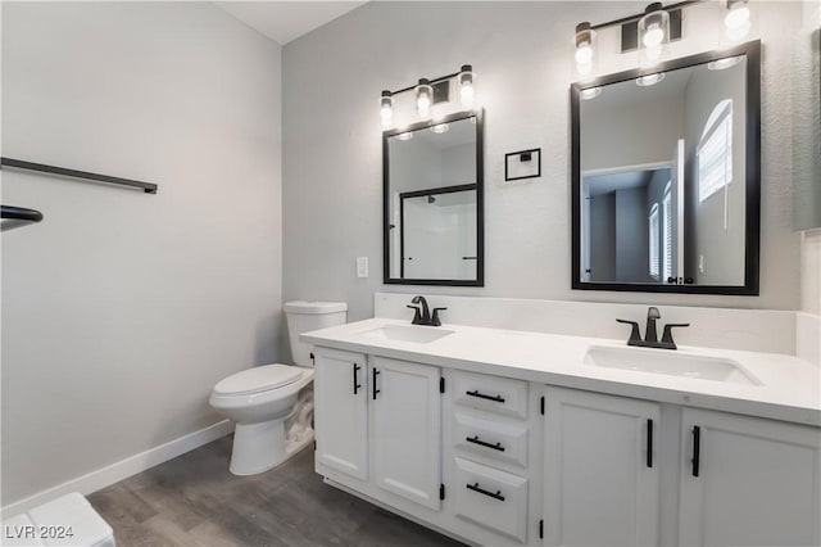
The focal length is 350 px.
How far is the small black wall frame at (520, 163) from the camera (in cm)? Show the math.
Opposite edges: (504, 164), (541, 164)
Actual span ≈ 17.3 cm
Span in pixels = 541 - 504 = 37 px
Depth = focal length * actual span / span in pixels = 350 * 17.3 / 37 = 163.6 cm
